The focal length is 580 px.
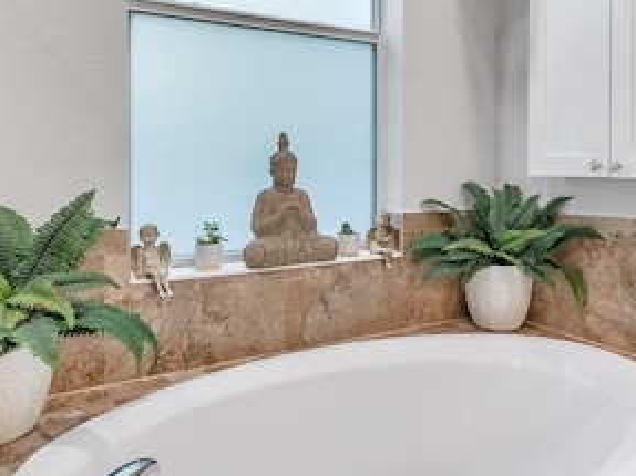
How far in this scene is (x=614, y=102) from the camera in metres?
1.64

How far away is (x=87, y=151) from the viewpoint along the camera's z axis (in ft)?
5.48

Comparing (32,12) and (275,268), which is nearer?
(32,12)

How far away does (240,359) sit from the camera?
6.21 ft

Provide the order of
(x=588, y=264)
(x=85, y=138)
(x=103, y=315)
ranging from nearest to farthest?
1. (x=103, y=315)
2. (x=85, y=138)
3. (x=588, y=264)

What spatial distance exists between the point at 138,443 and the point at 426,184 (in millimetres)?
1313

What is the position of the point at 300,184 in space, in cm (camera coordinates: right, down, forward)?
(-5, -20, 210)

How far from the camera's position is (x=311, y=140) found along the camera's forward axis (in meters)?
2.12

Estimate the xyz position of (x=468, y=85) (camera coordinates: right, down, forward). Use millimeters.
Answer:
(608, -615, 2223)

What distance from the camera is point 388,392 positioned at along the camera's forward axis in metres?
1.76

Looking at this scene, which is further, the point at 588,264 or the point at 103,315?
the point at 588,264

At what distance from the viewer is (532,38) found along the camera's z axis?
1.91 metres

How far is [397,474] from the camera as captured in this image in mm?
1766

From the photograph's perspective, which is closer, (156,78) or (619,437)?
(619,437)

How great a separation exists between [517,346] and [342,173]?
0.87 meters

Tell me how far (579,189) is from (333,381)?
111cm

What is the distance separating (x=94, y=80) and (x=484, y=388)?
1.44 m

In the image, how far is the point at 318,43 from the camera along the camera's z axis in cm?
209

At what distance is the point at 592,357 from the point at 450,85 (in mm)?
1108

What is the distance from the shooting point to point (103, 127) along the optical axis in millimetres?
1679

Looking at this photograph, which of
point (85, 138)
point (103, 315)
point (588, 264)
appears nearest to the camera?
point (103, 315)

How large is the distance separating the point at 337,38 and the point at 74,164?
102 cm

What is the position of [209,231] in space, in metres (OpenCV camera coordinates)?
(-0.34, -0.03, 1.94)
